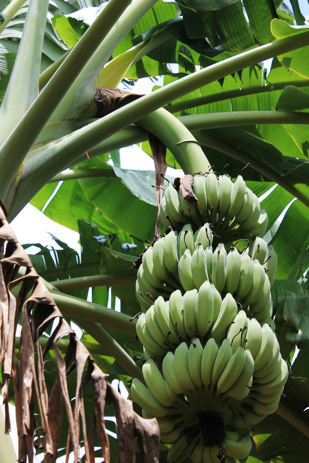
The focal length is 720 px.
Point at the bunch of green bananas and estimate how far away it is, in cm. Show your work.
Position in the image: (210, 267)
Edges: (142, 263), (273, 277)
Size in pixels = sqrt((273 - 142)^2 + (277 - 263)^2) = 132 px
Actual size: about 33.8 cm
Depth = focal length * actual size / size in pixels = 720 * 33.8 / 132 = 184.4 cm
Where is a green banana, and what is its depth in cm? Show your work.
Position in the image: (205, 309)
Edges: (202, 338), (206, 281)
Size in pixels = sqrt((206 - 202)^2 + (338 - 281)^2) = 57 px
Actual size: about 13.7 cm
Depth = focal length * actual size / size in pixels = 720 * 13.7 / 57 = 173.1 cm
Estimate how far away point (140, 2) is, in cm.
242.3
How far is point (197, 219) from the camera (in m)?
1.97
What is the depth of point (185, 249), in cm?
184.8
